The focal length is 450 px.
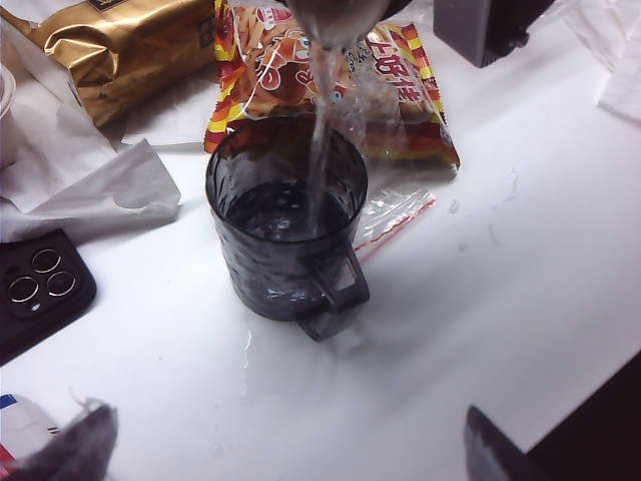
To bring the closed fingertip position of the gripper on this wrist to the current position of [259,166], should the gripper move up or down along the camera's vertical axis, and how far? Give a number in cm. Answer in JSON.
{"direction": "up", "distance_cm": 7.9}

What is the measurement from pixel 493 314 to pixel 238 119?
0.660ft

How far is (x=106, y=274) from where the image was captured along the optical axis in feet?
0.928

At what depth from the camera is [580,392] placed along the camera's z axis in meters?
0.271

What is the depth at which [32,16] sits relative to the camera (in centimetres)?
30.5

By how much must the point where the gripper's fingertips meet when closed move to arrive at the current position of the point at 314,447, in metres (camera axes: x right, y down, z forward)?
(0.002, 0.072, 0.148)

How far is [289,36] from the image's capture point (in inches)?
11.49

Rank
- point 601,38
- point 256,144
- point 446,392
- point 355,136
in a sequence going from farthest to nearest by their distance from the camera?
point 601,38, point 355,136, point 446,392, point 256,144

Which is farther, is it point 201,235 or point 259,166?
point 201,235

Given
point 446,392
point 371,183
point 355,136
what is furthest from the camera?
point 371,183

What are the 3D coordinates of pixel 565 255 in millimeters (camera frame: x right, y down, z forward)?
(165, 9, 319)

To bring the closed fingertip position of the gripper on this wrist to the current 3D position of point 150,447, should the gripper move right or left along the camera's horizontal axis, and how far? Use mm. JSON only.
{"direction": "left", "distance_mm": 83}

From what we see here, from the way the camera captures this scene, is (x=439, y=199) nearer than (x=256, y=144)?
No

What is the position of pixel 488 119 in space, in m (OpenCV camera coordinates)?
(0.133, -0.102, 0.381)

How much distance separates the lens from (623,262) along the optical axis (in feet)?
1.053

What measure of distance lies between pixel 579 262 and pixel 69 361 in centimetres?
32.9

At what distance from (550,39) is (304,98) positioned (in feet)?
0.994

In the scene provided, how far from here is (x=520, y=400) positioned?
265 millimetres

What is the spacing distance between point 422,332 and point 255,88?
18.2 cm

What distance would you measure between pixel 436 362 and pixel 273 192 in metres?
0.140

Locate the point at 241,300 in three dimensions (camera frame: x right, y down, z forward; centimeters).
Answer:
(-5.4, 3.6, 27.9)

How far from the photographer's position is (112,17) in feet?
1.014

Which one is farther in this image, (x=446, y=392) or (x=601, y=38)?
(x=601, y=38)

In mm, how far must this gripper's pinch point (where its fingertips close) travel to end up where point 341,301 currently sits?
107

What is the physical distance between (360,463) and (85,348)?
0.165 m

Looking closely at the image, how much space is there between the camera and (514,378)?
0.890ft

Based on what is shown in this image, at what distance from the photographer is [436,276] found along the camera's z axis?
0.302 meters
